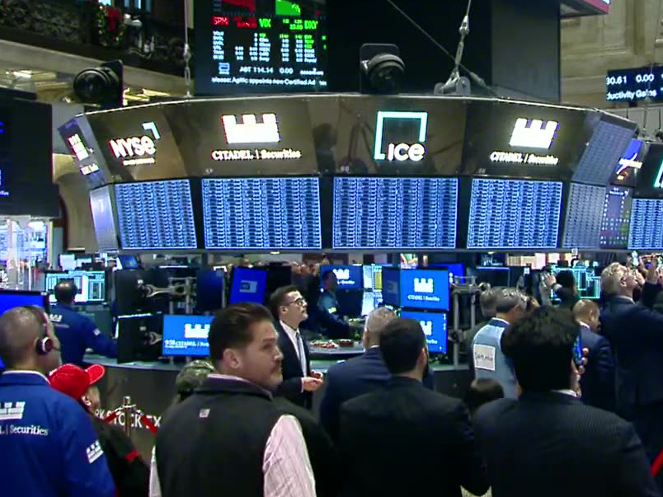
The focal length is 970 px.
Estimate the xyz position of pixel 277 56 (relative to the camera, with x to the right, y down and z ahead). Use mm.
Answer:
(-686, -2453, 12433)

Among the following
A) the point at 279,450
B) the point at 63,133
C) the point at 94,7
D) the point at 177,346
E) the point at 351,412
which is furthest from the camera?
the point at 94,7

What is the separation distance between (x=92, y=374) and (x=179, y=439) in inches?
42.9

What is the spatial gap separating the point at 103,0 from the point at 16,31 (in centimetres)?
330

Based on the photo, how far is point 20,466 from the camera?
2.95 m

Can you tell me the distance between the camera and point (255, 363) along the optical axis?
2.81m

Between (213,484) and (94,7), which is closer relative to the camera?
(213,484)

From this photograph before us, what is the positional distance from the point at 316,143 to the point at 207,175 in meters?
1.10

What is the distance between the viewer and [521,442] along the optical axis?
2.75 metres

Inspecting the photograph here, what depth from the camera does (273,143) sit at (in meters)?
8.51

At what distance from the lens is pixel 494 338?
540 cm

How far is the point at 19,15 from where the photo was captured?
16.0 m

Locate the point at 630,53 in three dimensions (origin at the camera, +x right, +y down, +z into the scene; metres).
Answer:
(5.80, -3.80, 18.49)

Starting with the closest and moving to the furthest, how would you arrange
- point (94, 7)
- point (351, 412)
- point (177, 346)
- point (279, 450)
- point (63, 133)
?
point (279, 450)
point (351, 412)
point (177, 346)
point (63, 133)
point (94, 7)

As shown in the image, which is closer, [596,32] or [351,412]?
[351,412]

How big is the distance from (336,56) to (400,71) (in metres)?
2.21

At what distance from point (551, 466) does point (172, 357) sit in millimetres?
5592

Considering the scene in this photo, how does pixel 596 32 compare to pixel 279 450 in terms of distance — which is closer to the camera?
pixel 279 450

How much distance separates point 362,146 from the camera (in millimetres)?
8363

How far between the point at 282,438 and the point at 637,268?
8.77 meters

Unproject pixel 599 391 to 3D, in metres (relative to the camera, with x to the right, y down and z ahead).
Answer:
(1.62, 0.87, 5.79)

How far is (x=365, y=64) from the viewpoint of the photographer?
26.9ft

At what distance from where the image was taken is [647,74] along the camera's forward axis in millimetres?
15956
